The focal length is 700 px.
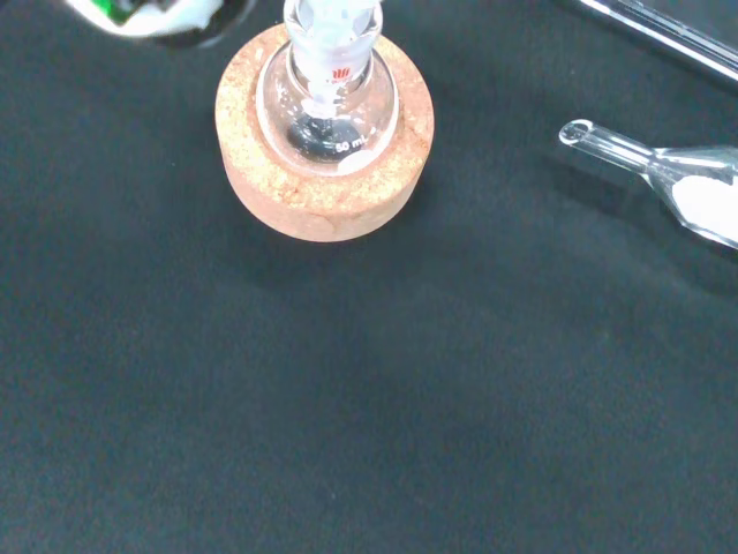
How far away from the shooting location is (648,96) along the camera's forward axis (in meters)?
0.309

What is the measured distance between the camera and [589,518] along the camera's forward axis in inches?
9.99

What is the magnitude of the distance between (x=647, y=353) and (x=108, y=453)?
200 millimetres

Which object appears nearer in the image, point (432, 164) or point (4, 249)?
point (4, 249)

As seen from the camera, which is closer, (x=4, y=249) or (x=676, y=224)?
(x=4, y=249)

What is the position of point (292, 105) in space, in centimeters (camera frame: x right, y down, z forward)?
(-2.7, -5.8, 23.8)

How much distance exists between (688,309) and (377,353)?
0.415 ft

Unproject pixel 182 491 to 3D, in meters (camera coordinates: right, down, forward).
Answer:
(-0.064, 0.072, 0.238)

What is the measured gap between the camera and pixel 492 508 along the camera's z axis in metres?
0.250

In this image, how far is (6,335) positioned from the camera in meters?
0.245

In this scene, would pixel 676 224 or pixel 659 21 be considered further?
pixel 659 21

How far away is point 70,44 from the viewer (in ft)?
0.917

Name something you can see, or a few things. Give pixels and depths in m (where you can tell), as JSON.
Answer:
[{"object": "flask", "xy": [330, 104], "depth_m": 0.235}, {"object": "scoop", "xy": [680, 184], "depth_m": 0.284}, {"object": "cork ring", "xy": [322, 174]}]

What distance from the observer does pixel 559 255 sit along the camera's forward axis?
0.924 feet

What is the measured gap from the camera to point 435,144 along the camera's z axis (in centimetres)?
28.9

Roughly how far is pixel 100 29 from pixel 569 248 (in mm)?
206

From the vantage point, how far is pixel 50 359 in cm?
24.5

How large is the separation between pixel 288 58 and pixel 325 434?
129 mm
